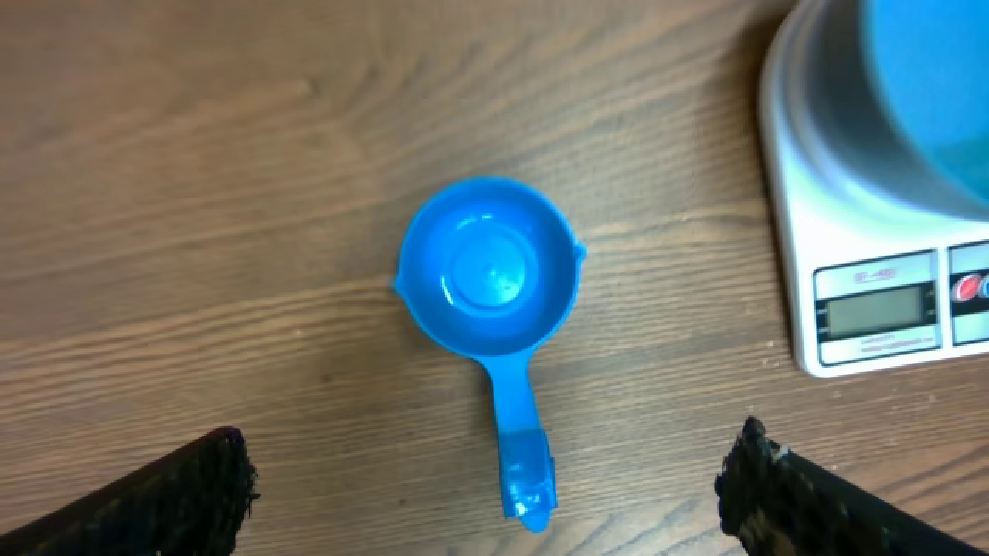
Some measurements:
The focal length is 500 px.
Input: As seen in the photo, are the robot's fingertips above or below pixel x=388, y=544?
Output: above
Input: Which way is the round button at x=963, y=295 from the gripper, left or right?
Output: right
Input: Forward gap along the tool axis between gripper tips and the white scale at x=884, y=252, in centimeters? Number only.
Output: 18
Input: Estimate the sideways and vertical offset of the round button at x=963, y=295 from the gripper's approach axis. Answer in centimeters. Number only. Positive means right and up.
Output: (26, -6)
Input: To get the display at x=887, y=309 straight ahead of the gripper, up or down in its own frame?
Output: down
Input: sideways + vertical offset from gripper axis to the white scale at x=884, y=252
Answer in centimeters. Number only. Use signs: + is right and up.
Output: (21, -3)
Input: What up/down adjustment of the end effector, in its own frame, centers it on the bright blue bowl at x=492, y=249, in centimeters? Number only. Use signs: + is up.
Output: -4
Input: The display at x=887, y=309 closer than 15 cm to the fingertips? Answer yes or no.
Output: no
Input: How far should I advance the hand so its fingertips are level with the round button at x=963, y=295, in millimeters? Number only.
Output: 170
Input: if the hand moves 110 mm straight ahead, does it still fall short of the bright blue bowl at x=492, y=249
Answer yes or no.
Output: yes
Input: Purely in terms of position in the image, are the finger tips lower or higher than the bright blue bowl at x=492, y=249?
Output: lower
